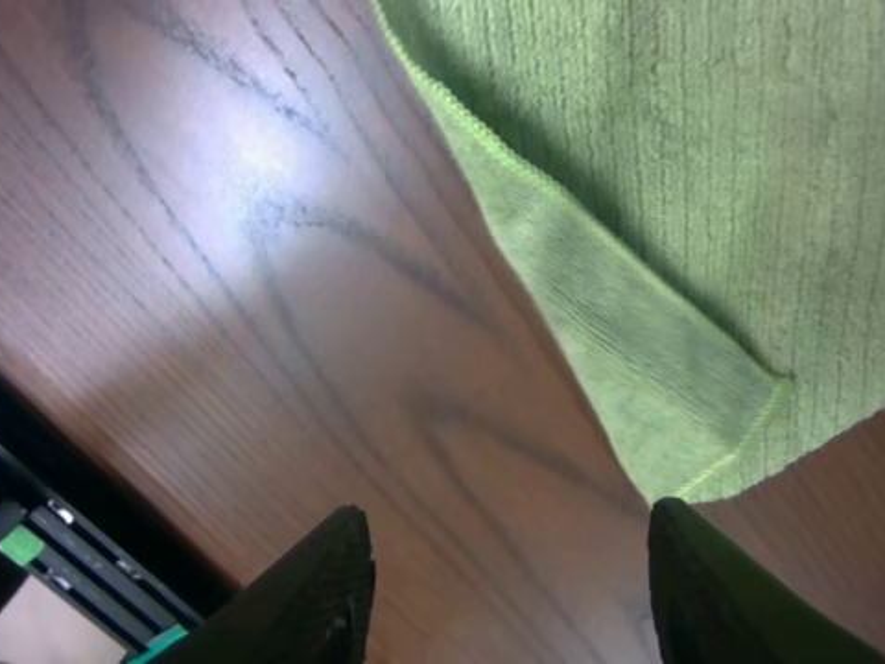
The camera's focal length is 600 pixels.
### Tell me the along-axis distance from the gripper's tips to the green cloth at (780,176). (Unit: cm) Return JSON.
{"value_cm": 12}

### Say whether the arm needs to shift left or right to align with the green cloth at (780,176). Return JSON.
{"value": "right"}

